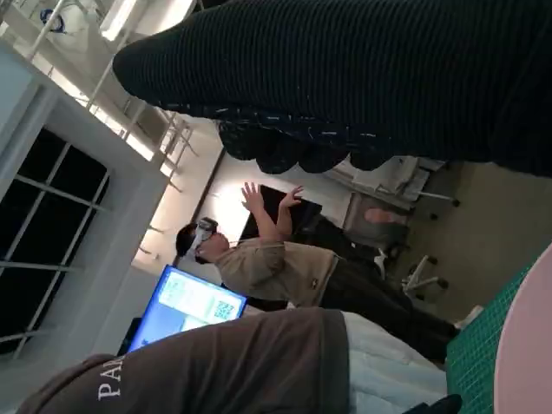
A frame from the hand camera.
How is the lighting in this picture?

The room is lit by bright overhead lights, but many parts of the scene look dark and shadowy.

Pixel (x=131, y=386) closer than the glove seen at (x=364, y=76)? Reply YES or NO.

NO

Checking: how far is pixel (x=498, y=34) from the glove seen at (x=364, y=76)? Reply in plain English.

The Euclidean distance from pixel (x=498, y=34) to the glove seen at (x=364, y=76) measures 21 mm.

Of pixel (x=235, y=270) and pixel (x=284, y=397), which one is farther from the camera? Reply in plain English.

Looking at pixel (x=284, y=397) and pixel (x=235, y=270), the one further back is pixel (x=235, y=270).

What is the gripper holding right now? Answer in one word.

Nothing

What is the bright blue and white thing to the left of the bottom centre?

It is a lit screen showing a blue and white display.

